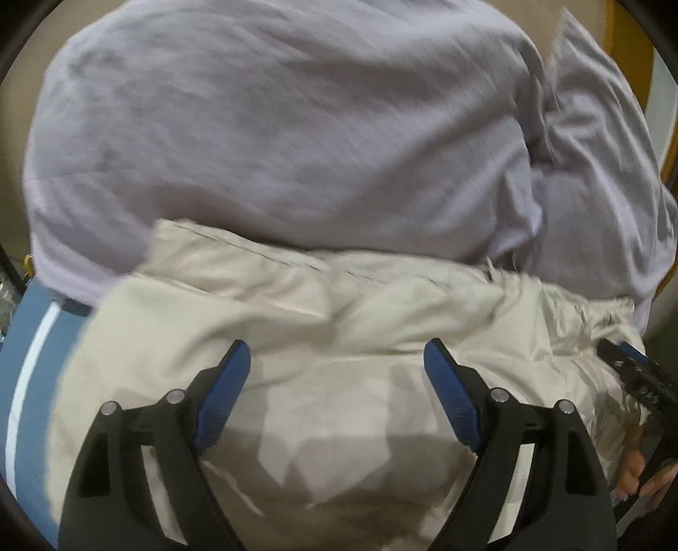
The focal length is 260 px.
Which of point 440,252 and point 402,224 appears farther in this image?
point 440,252

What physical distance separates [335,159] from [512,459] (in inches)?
6.15

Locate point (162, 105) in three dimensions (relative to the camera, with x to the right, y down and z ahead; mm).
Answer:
(-106, -104, 105)

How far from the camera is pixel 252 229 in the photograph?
15.6 cm

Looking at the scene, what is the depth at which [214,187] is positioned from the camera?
0.447 feet

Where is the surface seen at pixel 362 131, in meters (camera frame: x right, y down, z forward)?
(0.014, -0.083, 0.132)

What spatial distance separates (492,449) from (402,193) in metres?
0.145

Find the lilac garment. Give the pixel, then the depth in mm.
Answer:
(276, 127), 126 mm

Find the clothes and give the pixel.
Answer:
(106, 353)

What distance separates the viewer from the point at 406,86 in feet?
0.388

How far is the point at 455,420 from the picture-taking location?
0.077 meters

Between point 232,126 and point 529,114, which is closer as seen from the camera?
point 232,126

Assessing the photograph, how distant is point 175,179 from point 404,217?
15.0 cm

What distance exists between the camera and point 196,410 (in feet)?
0.212

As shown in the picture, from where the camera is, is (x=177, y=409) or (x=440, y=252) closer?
(x=177, y=409)

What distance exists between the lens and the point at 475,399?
7.1 cm

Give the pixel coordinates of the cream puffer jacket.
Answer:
(297,305)

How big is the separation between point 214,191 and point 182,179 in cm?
2.4

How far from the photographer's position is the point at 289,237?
16.2 cm

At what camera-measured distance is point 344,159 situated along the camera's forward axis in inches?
5.46
